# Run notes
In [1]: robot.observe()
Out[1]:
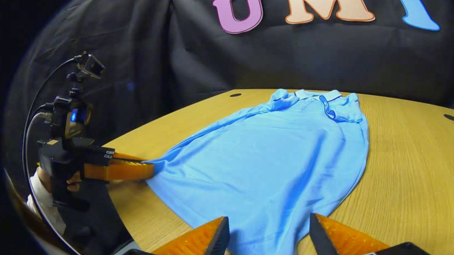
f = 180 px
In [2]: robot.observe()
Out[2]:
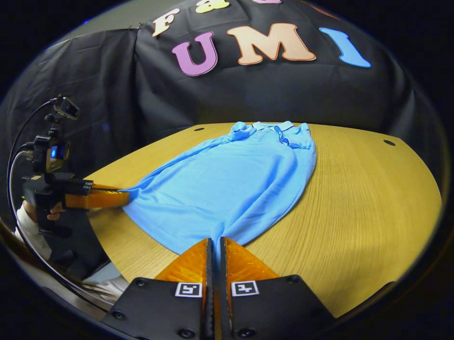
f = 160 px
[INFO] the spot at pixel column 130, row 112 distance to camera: 795 mm.
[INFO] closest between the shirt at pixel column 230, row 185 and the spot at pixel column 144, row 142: The shirt at pixel column 230, row 185.
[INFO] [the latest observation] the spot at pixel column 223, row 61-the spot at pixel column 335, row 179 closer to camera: The spot at pixel column 335, row 179.
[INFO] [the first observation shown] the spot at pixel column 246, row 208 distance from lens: 185 mm.
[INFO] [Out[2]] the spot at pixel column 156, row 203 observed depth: 246 mm.
